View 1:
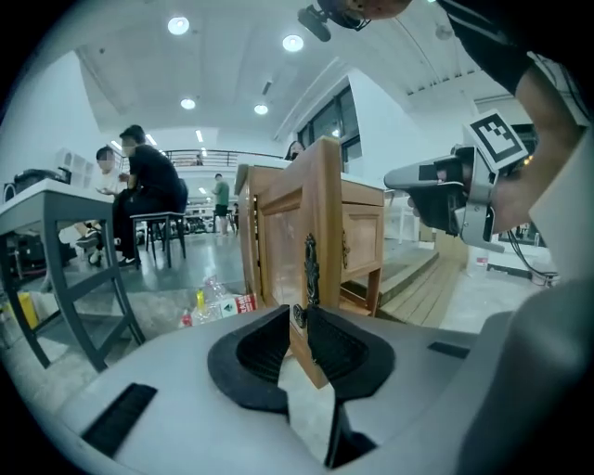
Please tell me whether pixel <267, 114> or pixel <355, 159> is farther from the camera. pixel <267, 114>
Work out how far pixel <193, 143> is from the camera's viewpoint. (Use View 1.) about 4.39 metres
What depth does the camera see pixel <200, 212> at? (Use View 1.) about 5.00 metres
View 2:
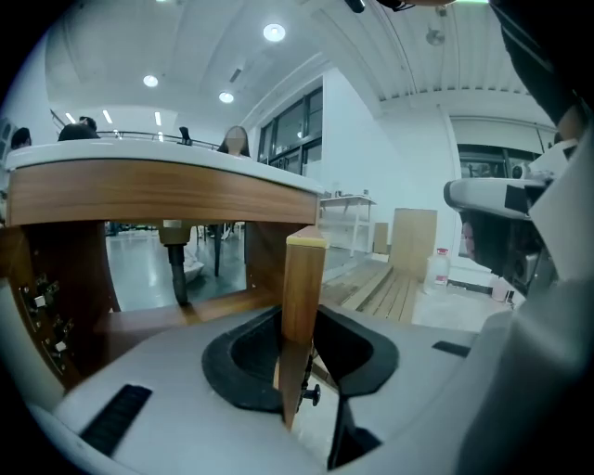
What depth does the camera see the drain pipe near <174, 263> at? about 0.27 metres
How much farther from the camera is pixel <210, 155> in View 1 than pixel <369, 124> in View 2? 2.93 metres
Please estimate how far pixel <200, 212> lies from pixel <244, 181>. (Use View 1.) about 6.11 metres
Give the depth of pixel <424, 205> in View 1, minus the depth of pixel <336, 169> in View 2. -2.27 metres
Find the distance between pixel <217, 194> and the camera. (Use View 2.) about 0.17 metres
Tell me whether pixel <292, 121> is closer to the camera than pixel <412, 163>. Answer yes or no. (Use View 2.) no
